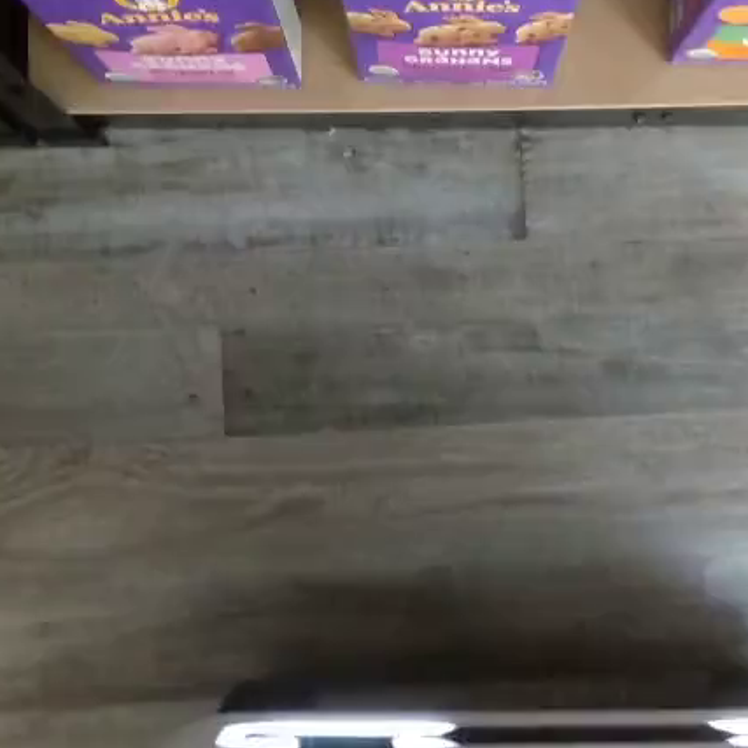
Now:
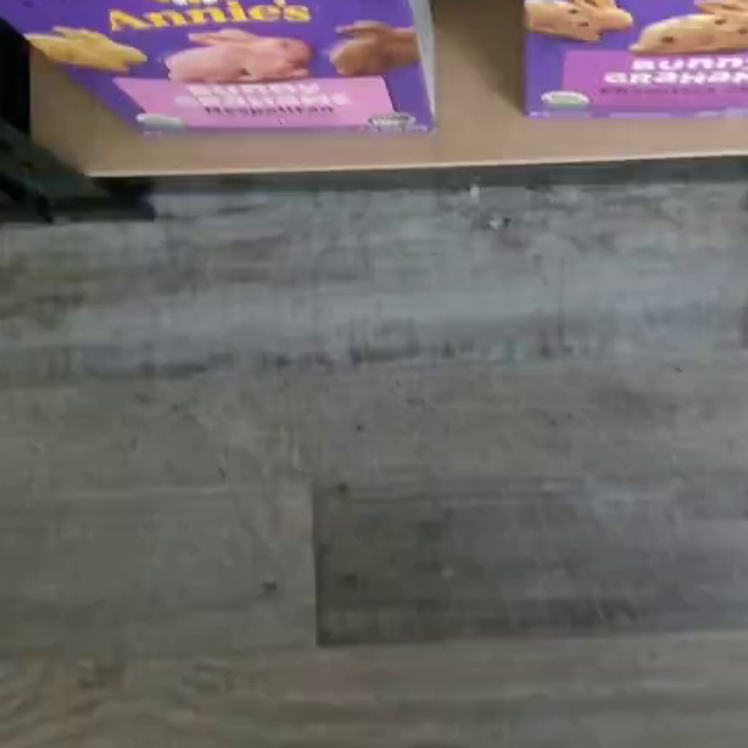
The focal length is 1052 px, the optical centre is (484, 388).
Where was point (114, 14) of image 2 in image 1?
[104, 15]
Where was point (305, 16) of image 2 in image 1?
[216, 19]
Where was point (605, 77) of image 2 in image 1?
[404, 59]
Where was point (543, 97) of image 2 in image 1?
[370, 69]
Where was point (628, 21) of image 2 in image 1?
[408, 27]
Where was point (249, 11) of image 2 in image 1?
[183, 15]
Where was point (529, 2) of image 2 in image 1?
[349, 15]
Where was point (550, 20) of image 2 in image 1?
[363, 25]
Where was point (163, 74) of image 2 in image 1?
[128, 49]
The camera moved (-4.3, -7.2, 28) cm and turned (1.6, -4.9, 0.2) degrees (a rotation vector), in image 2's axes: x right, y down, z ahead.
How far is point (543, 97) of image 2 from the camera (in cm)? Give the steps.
In image 1: (370, 69)
Lens distortion: small
Without the rotation = (370, 69) rotated by (-1.6, 4.9, -0.2) degrees = (460, 103)
Shift in x = 460 − 543 = -83 px
Pixels from centre = 460 − 484 = -24 px
Depth = (focal length × move right − pixels from centre × move ahead) / shift = (1052 × (-4.3) − (-24) × 28) / (-83) = (-4523.6 − (-672)) / (-83) = -3851.6 / (-83) = 46.4 cm
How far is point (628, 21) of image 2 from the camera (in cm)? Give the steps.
In image 1: (408, 27)
Lens distortion: small
Without the rotation = (408, 27) rotated by (-1.6, 4.9, -0.2) degrees = (497, 61)
Shift in x = 497 − 628 = -131 px
Pixels from centre = 497 − 484 = 13 px
Depth = (focal length × move right − pixels from centre × move ahead) / shift = (1052 × (-4.3) − 13 × 28) / (-131) = (-4523.6 − 364) / (-131) = -4887.6 / (-131) = 37.3 cm
